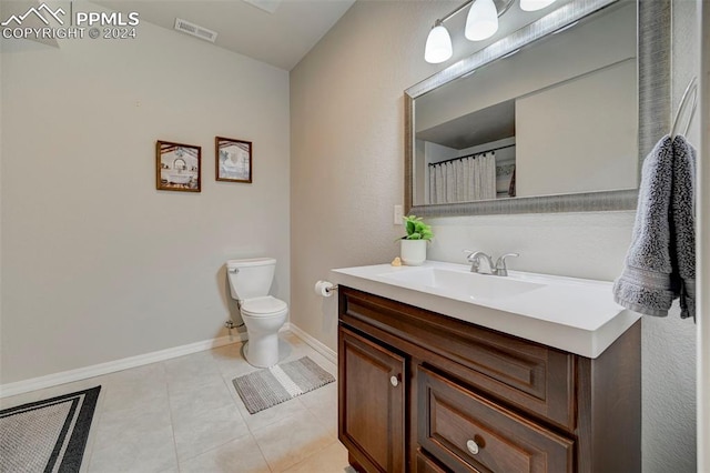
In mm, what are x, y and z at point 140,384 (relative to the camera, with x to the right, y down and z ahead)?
(-1395, 962, 1854)

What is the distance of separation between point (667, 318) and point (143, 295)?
9.21 feet

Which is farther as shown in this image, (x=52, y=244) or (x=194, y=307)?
(x=194, y=307)

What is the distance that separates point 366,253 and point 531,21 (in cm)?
132

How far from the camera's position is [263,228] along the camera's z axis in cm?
264

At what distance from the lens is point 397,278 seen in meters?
1.12

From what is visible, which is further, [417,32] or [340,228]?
[340,228]

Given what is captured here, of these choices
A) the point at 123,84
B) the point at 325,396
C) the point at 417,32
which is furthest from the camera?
the point at 123,84

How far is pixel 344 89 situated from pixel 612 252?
179cm

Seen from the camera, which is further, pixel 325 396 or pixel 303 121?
pixel 303 121

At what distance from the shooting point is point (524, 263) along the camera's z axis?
3.58 ft

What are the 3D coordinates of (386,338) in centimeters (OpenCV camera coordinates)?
(11, 34, 95)

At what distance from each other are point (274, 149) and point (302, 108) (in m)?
0.46

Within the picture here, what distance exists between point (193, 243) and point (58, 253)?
78 cm

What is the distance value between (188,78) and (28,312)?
194 centimetres

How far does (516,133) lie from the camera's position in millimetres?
1103

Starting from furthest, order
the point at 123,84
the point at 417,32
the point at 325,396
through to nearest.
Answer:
1. the point at 123,84
2. the point at 325,396
3. the point at 417,32

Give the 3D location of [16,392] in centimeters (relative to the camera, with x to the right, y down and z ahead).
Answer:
(-208, 96, 175)

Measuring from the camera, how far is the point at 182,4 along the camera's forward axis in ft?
6.32

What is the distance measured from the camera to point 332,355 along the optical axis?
212 centimetres

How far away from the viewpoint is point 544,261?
3.40ft

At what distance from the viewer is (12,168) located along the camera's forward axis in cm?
174

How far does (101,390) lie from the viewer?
70.4 inches
